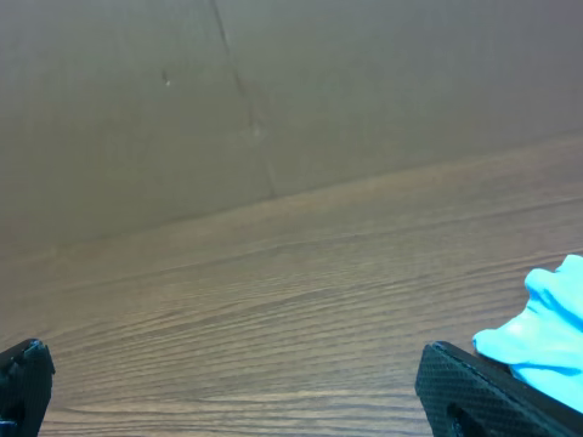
the blue cloth near (567, 322) left or right of hand ... right
the blue cloth near (567, 322) along-axis distance ahead of gripper (centimeters) ... 14.6
